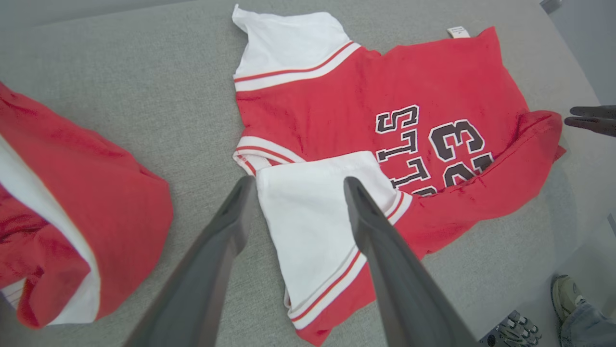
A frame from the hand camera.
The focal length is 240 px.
(1) Tell me which of the spot at (136, 299) and the spot at (61, 311) is more distant from the lens.
a) the spot at (136, 299)
b) the spot at (61, 311)
Solution: a)
(2) Tell me which of the spot at (508, 161) and the spot at (120, 266) is more distant from the lens.
a) the spot at (120, 266)
b) the spot at (508, 161)
Solution: b)
(3) Tell me which of the spot at (290, 127) and the spot at (436, 14) is more distant from the lens.
a) the spot at (290, 127)
b) the spot at (436, 14)
Solution: b)
(4) How far does the spot at (136, 299) sit from the spot at (120, 266)?
a) 5.4 cm
b) 1.3 cm
c) 0.7 cm
d) 2.7 cm
Solution: a)
(5) Along the viewing direction, how far away is the spot at (129, 63)?
a) 23.7 cm
b) 11.7 cm
Solution: a)
(6) Measure how far the spot at (436, 14) and the spot at (290, 127) are from each other.
a) 11.6 cm
b) 32.4 cm
c) 54.1 cm
d) 19.4 cm
Solution: b)
(7) The spot at (61, 311) and the spot at (129, 63): distance?
a) 42.9 cm
b) 22.4 cm
c) 6.1 cm
d) 11.7 cm
Solution: b)
